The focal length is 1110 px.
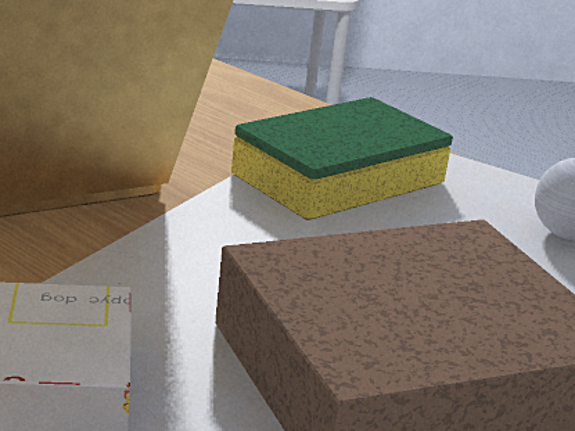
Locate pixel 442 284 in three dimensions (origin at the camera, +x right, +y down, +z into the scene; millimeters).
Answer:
(62, 28, 451)

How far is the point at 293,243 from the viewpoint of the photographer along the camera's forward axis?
469mm

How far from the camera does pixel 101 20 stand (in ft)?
1.54

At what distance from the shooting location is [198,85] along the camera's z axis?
532 millimetres

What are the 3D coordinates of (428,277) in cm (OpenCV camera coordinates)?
(5.7, 2.5, 45.5)

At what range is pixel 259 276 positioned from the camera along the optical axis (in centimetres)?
44.0

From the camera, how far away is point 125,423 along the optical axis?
38.9cm

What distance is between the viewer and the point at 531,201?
0.63 m

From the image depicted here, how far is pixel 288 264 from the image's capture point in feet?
1.48

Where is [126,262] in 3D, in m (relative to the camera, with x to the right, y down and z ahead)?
(-0.076, 0.022, 0.518)

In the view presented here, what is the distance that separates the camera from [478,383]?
392 millimetres

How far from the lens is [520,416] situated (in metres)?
0.41
